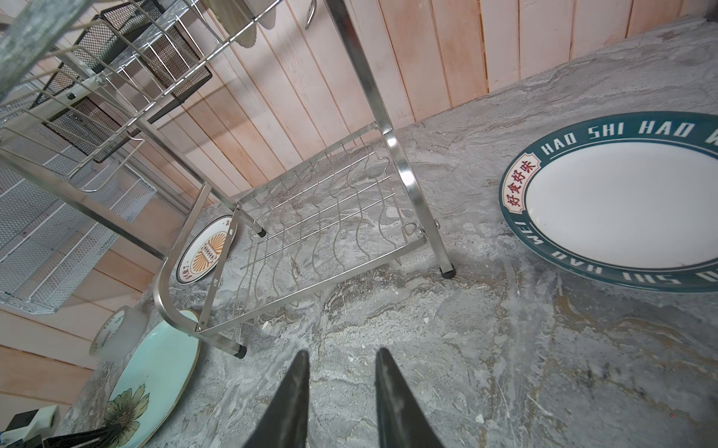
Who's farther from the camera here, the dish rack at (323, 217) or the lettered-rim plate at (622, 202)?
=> dish rack
